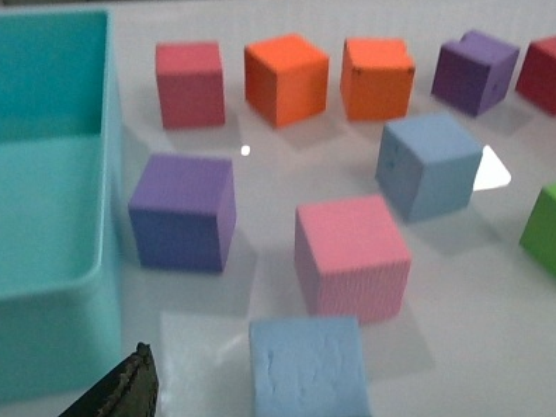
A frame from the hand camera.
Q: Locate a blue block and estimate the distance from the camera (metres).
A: [428, 164], 0.406 m
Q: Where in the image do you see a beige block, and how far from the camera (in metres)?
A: Beige block not visible
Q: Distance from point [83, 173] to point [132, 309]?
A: 0.158 m
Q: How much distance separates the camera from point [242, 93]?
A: 0.591 m
